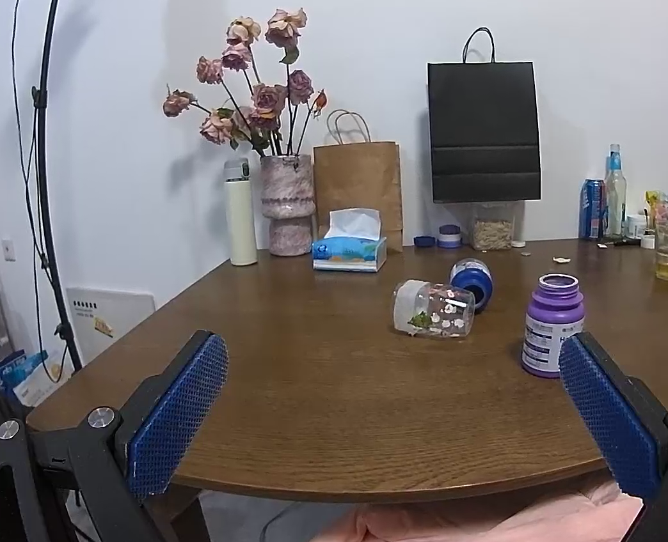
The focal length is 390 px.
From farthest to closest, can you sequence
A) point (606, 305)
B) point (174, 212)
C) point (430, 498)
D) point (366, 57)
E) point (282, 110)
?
point (174, 212) > point (366, 57) > point (282, 110) > point (606, 305) > point (430, 498)

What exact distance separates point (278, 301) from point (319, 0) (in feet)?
2.540

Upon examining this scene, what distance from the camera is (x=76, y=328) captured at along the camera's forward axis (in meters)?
1.241

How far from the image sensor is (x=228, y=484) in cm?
26.2

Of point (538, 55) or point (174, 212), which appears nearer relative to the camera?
point (538, 55)

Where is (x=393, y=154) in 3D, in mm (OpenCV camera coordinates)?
(140, -276, 903)

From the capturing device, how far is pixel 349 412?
348 millimetres

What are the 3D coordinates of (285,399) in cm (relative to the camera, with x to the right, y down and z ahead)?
(-5.0, 12.7, 37.4)

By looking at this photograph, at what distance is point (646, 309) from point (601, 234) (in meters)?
0.529

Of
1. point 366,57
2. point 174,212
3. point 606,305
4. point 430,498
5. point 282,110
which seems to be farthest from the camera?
point 174,212

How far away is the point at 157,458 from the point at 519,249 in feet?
3.100

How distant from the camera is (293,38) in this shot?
25.24 inches

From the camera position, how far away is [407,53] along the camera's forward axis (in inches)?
34.14

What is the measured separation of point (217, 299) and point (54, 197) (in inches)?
37.73

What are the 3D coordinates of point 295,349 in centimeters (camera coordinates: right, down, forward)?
(-4.8, 9.7, 47.9)

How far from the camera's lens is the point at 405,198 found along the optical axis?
0.976m

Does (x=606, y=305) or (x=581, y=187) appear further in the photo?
(x=581, y=187)

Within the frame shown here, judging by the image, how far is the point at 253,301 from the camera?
0.648 metres

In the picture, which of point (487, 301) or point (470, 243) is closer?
point (487, 301)

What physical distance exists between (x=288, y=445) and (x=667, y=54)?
135.8cm

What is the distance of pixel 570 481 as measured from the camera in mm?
277

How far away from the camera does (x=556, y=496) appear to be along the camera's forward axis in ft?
0.898

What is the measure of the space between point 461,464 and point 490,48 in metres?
0.960
